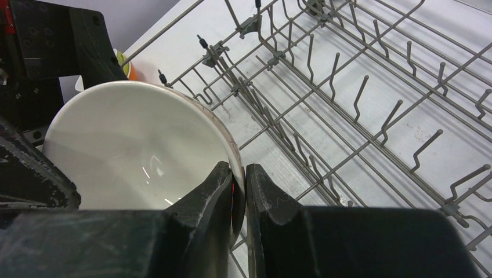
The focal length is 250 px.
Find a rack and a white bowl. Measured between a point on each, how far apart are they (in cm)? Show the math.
Rack: at (407, 77), depth ≈ 36.5 cm
White bowl: at (137, 143), depth ≈ 16.3 cm
Gap in the image plane ≈ 32.2 cm
Depth gap = 36.5 - 16.3 = 20.2 cm
Distance = √(gap in the image plane² + depth gap²) = √(32.2² + 20.2²) = 38.0 cm
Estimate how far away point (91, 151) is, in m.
0.155
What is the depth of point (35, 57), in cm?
16.9
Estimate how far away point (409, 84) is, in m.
0.359
